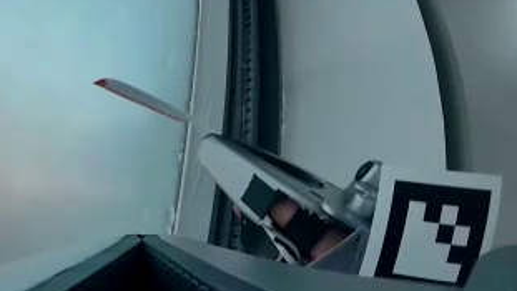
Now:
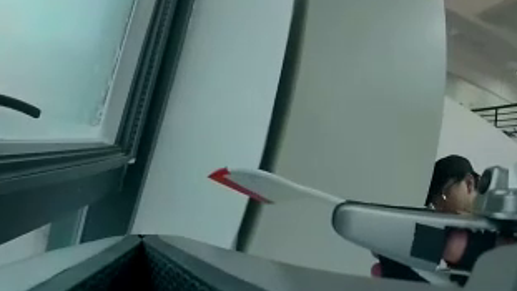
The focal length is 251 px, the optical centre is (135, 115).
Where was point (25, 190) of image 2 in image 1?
out of view
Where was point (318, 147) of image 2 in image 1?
out of view
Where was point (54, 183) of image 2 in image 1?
out of view
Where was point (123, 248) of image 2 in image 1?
on the gripper
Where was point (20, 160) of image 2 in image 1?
out of view
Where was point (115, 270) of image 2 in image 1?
on the gripper
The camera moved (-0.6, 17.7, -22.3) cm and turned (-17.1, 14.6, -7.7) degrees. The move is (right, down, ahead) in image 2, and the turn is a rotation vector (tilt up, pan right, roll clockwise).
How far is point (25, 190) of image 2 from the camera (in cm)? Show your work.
Same point in image 1: out of view, so can't triangulate
Depth ≈ 29.5 cm
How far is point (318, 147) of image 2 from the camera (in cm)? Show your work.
Same point in image 1: out of view, so can't triangulate
Depth ≈ 48.0 cm
